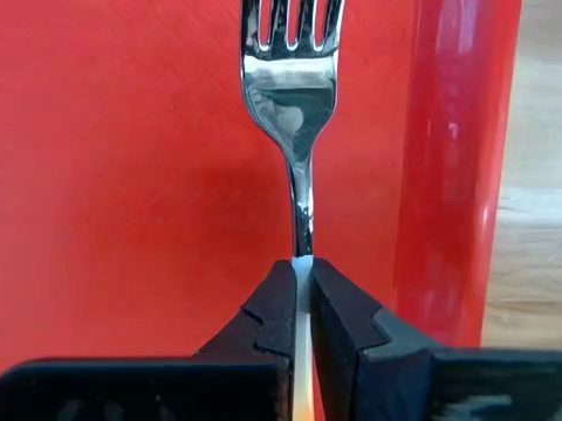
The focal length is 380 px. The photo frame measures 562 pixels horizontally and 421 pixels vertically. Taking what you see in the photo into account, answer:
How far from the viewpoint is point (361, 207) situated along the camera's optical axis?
13.7 centimetres

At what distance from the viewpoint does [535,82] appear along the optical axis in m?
0.142

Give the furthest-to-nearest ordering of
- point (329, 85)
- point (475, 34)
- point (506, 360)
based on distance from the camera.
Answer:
point (475, 34)
point (329, 85)
point (506, 360)

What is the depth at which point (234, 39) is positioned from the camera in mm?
121

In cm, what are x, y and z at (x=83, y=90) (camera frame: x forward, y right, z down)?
(11.5, -6.1, -3.7)

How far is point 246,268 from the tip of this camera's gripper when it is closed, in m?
0.028

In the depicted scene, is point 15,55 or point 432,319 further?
point 432,319

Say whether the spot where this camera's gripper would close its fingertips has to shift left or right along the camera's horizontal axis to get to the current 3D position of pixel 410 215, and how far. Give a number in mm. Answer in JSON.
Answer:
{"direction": "right", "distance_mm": 40}

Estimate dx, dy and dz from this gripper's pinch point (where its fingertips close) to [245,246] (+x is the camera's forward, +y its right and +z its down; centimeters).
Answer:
(2.1, -1.8, -0.6)

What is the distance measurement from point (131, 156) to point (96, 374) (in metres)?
0.098

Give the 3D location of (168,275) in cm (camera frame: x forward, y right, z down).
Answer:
(12.7, -3.8, 2.2)

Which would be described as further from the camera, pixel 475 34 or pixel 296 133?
pixel 475 34

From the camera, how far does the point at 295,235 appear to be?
0.331 ft

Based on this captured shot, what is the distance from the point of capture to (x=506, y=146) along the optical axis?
0.467 ft

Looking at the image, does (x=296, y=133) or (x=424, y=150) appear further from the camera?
(x=424, y=150)

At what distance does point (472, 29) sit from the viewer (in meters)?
0.118

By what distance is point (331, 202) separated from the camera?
0.134 m

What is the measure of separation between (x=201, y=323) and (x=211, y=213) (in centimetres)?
3.9

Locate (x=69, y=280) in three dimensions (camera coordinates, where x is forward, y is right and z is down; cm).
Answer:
(12.2, -7.0, 2.3)

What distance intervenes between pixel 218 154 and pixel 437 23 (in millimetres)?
84

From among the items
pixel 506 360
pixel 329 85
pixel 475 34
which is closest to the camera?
pixel 506 360

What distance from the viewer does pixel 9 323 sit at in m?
0.120

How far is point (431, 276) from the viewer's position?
0.433 feet

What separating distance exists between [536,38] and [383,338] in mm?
136

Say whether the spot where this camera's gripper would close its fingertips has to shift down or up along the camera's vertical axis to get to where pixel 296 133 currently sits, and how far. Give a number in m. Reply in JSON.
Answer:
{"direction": "up", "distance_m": 0.038}

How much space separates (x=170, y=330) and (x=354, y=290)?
0.245 feet
